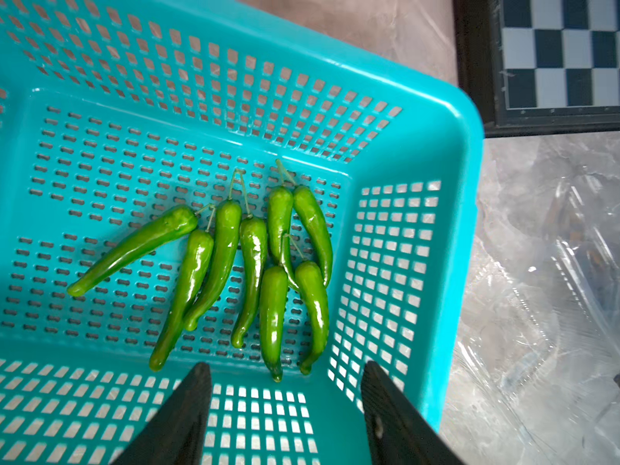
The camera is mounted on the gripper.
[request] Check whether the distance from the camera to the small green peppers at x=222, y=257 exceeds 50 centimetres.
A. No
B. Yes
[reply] A
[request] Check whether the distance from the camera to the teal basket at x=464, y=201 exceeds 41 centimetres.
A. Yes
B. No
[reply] B
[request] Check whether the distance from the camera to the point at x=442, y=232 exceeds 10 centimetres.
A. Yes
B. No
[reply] A
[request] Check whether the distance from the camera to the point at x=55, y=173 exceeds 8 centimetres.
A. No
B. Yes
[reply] B
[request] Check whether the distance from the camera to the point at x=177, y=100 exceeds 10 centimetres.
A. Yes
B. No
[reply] A
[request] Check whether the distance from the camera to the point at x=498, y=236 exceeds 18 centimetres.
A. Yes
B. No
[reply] A
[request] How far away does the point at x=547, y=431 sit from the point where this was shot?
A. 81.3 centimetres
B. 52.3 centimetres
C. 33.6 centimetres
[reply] C
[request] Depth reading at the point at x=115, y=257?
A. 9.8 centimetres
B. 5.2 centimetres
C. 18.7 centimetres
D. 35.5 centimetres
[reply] C
